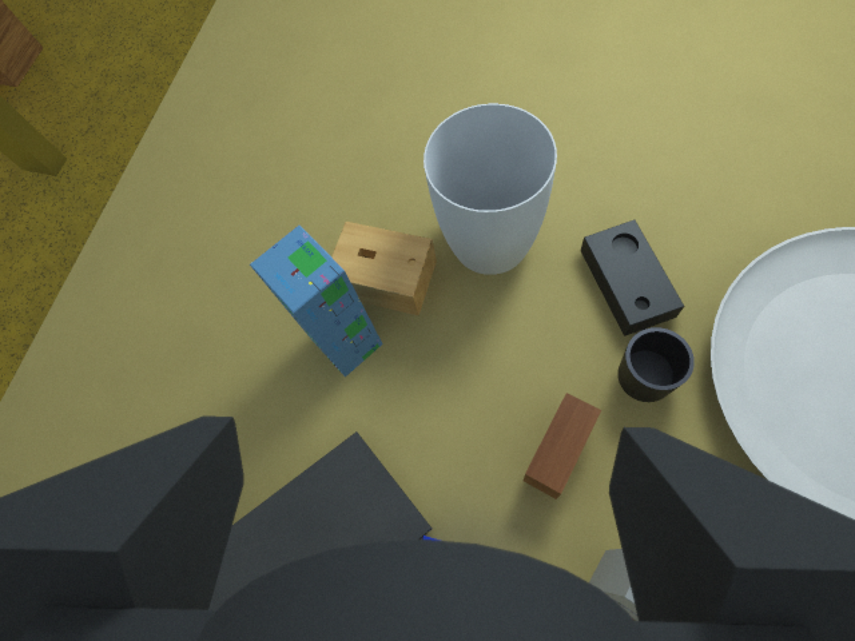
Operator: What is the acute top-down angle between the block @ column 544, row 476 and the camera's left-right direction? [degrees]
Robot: About 60 degrees
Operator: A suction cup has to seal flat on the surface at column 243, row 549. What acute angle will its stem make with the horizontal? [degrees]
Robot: About 81 degrees
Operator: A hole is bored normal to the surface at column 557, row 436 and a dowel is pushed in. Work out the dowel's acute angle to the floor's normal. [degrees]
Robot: About 0 degrees
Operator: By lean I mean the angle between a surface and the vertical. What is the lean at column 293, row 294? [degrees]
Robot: About 90 degrees
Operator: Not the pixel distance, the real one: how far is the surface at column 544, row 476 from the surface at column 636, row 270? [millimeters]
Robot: About 185 millimetres
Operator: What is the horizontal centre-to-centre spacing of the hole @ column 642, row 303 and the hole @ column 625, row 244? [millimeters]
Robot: About 54 millimetres
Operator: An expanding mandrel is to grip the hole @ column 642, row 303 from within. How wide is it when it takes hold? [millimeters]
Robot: About 12 millimetres
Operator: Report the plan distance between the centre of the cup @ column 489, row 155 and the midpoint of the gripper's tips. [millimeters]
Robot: About 245 millimetres
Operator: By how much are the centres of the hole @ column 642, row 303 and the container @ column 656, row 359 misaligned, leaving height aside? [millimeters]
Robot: About 53 millimetres
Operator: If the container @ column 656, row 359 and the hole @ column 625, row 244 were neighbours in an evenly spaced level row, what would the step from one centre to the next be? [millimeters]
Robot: About 106 millimetres
